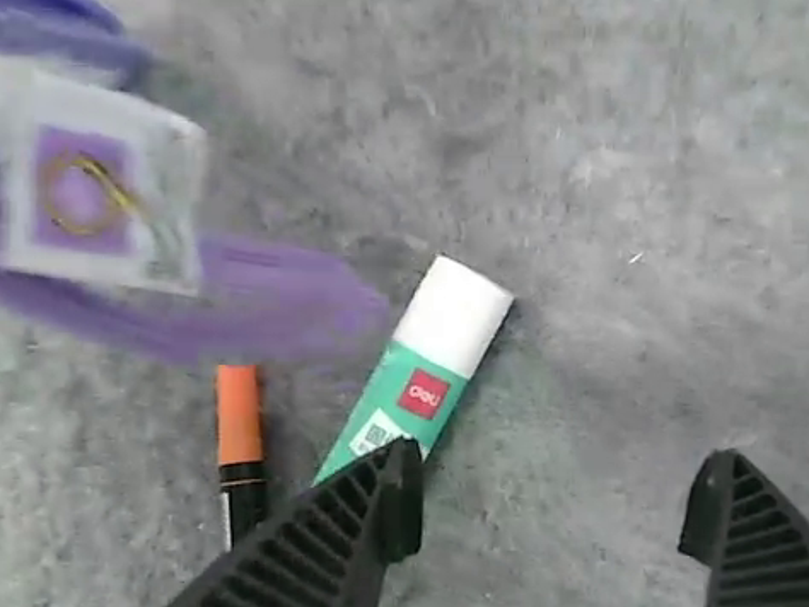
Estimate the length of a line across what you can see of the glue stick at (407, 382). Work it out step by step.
Real size ≈ 2.0 cm
Opposite edges: (378, 367), (454, 408)
Size in pixels = sqrt((454 - 378)^2 + (408 - 367)^2) = 86 px
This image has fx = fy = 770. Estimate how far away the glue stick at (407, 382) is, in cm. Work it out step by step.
Distance from the camera = focal length * real size / size in pixels = 770 * 2.0 / 86 = 17.9 cm
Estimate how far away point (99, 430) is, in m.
0.210
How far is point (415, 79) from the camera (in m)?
0.207
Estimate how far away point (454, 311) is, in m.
0.171
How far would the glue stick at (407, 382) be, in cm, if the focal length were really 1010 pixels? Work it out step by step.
Distance from the camera = focal length * real size / size in pixels = 1010 * 2.0 / 86 = 23.5 cm
